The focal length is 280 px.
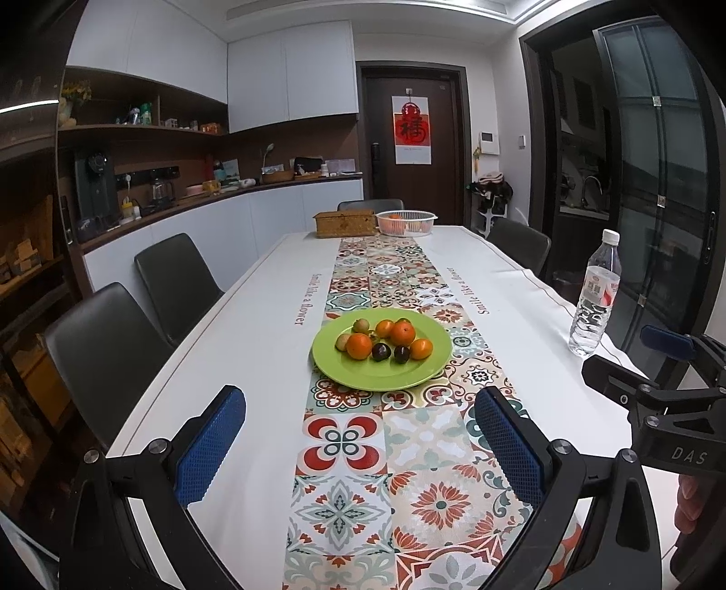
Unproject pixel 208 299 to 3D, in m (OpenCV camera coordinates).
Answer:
(-0.680, -0.041, 1.119)

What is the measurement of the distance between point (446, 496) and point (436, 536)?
0.045 meters

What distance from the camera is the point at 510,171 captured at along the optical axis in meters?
1.874

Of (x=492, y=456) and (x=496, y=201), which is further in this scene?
(x=496, y=201)

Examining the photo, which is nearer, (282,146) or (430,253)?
(430,253)

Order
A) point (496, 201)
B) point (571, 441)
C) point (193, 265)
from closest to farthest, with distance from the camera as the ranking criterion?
point (571, 441), point (193, 265), point (496, 201)

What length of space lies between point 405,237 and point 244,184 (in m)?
1.530

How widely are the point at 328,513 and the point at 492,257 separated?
2.888 ft

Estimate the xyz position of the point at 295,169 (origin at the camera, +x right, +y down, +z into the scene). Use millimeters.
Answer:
(-523, -1124, 2027)

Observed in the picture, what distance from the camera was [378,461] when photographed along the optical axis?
0.271 m

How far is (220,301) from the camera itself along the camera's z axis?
66.3 cm

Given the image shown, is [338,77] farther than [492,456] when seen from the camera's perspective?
Yes

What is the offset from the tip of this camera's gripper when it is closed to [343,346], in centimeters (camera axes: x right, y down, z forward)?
(-2.5, 2.6, 30.6)

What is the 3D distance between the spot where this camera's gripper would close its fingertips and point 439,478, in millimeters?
199

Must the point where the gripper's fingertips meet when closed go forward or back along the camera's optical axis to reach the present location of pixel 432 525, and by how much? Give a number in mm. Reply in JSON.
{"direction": "forward", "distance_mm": 66}

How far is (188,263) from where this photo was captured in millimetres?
1042

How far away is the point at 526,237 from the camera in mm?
792

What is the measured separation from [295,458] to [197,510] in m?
0.135

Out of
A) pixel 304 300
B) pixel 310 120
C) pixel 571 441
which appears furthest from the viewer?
pixel 310 120

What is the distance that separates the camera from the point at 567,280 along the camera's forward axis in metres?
1.818

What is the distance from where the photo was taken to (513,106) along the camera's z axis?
5.050ft

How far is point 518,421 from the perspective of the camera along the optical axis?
3.15 inches

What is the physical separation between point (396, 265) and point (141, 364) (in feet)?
2.742

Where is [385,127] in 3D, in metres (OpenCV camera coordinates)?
(0.227, -1.616, 2.108)

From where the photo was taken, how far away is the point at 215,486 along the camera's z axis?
234mm

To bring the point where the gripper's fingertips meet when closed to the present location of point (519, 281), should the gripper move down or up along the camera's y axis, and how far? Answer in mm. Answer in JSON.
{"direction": "up", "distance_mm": 108}

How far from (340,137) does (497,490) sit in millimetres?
2399
